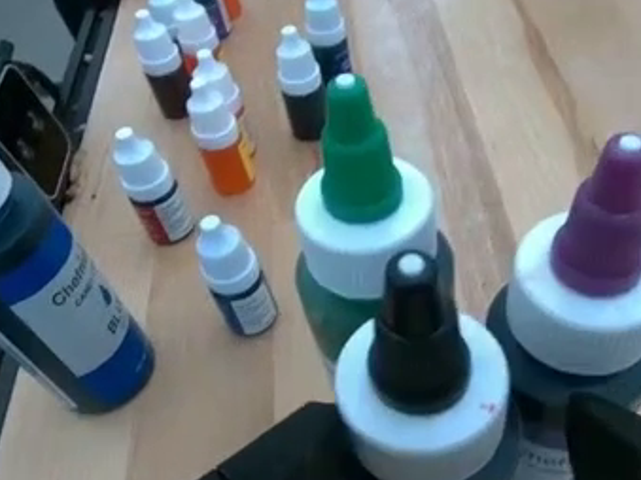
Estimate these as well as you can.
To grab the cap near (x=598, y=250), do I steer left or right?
The cap near (x=598, y=250)? right.

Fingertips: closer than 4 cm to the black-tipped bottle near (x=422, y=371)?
yes

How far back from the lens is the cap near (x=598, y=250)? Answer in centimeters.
About 10.0 cm from the camera.

